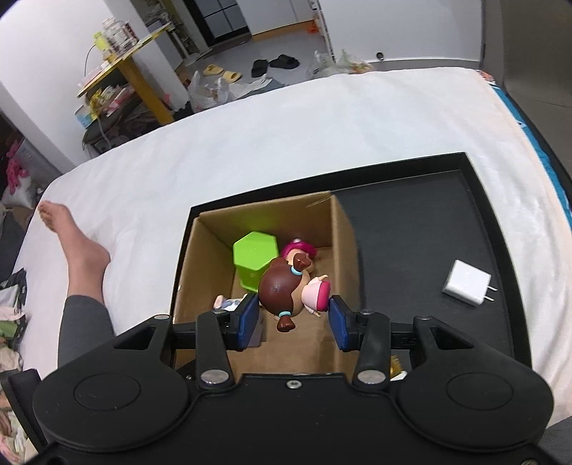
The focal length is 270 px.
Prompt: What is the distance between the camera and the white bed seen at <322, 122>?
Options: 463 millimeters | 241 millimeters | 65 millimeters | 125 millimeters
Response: 463 millimeters

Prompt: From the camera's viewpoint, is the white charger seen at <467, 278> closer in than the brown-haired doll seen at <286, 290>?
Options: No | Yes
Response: No

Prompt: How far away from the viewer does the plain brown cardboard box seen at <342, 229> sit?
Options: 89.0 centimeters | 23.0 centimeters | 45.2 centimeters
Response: 23.0 centimeters

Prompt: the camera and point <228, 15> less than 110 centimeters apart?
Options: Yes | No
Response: No

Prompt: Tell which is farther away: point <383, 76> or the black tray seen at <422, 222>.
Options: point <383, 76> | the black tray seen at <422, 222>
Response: point <383, 76>

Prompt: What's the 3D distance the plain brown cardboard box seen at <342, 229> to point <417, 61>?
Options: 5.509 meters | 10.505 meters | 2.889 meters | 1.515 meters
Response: 1.515 meters

